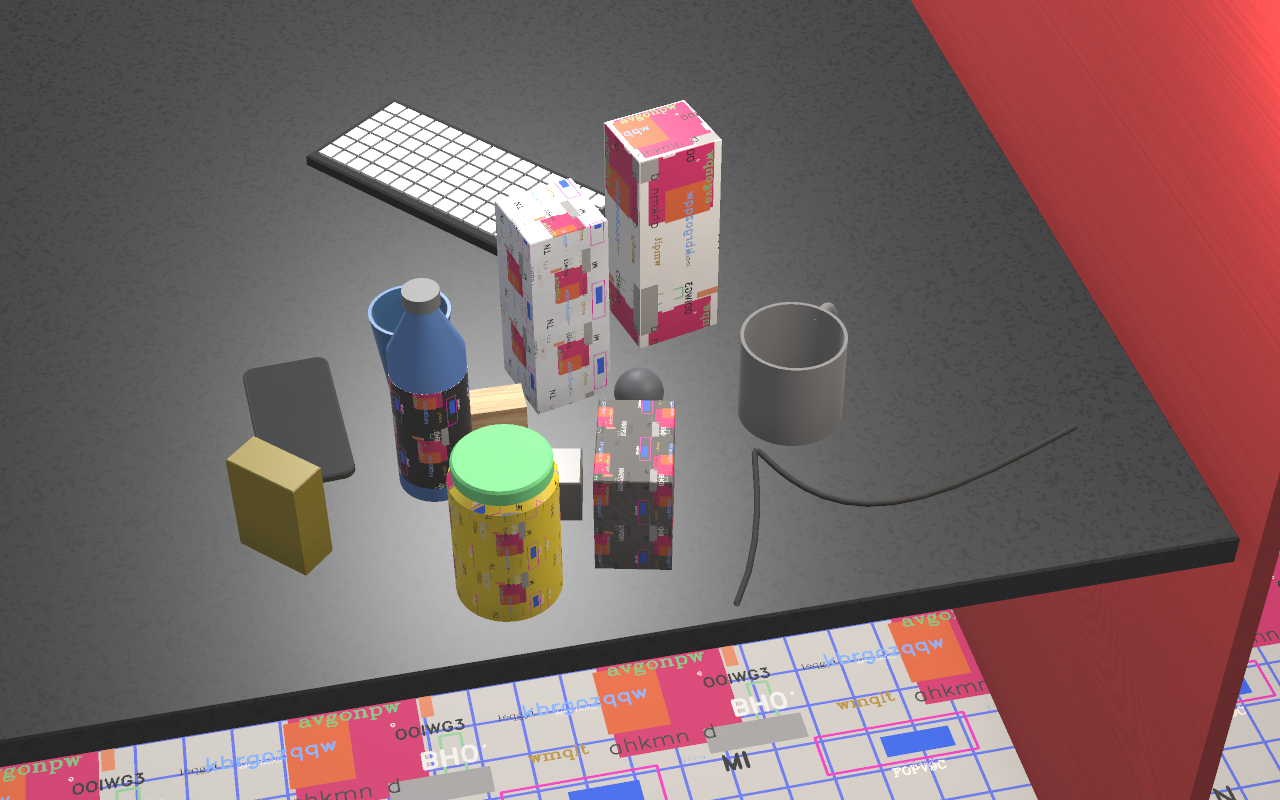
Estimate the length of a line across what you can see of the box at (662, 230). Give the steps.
Actual size ≈ 21.4 cm
Opposite edges: (662, 106), (662, 340)
Apparent size = 340 − 106 = 234 px
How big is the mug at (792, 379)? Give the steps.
Actual size ≈ 12.4 cm
Opposite edges: (790, 445), (795, 302)
Apparent size = √((795 − 790)² + (445 − 302)²) = 143 px
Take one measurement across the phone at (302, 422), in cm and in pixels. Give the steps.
Actual size ≈ 7.5 cm
Opposite edges: (254, 434), (340, 413)
Apparent size = √((340 − 254)² + (434 − 413)²) = 89 px
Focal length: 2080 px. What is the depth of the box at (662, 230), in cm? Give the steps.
Depth = focal length × actual size ÷ apparent size = 2080 × 21.4 ÷ 234 = 190.2 cm
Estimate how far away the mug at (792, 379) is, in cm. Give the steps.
Depth = focal length × actual size ÷ apparent size = 2080 × 12.4 ÷ 143 = 180.4 cm
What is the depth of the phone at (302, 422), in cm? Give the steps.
Depth = focal length × actual size ÷ apparent size = 2080 × 7.5 ÷ 89 = 175.3 cm
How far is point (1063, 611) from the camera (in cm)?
215.6
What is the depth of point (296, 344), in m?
1.873
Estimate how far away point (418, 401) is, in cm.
164.7
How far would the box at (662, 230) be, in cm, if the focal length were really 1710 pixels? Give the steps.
Depth = focal length × actual size ÷ apparent size = 1710 × 21.4 ÷ 234 = 156.4 cm
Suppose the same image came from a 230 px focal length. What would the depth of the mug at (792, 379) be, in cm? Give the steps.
Depth = focal length × actual size ÷ apparent size = 230 × 12.4 ÷ 143 = 19.9 cm
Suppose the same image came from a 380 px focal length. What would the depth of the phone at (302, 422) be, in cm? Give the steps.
Depth = focal length × actual size ÷ apparent size = 380 × 7.5 ÷ 89 = 32.0 cm
